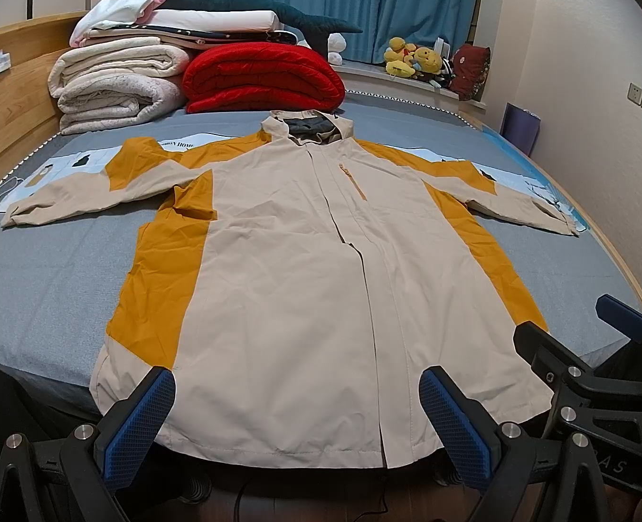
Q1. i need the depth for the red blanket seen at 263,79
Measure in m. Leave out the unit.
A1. 0.849

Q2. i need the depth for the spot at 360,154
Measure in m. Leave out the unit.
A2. 0.685

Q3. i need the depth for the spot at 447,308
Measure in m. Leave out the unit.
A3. 0.355

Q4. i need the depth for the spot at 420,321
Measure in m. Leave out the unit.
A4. 0.335

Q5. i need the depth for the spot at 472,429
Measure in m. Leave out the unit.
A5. 0.066

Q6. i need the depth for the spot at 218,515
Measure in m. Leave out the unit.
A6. 0.534

